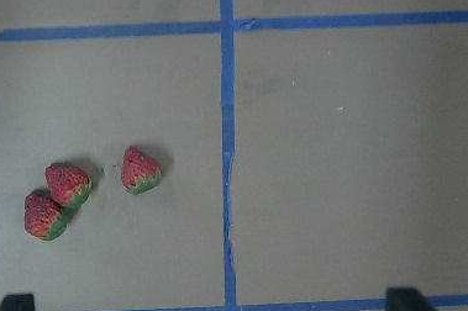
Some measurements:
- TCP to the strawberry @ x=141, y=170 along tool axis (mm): 273
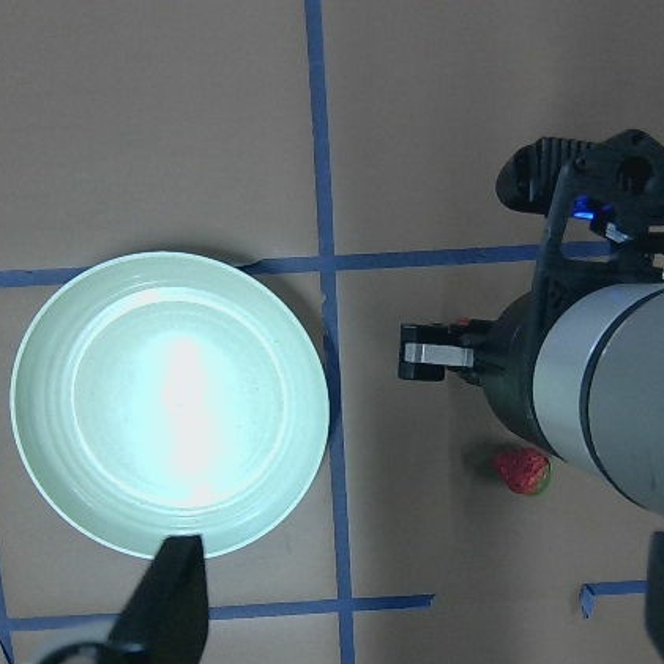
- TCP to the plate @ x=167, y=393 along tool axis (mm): 314
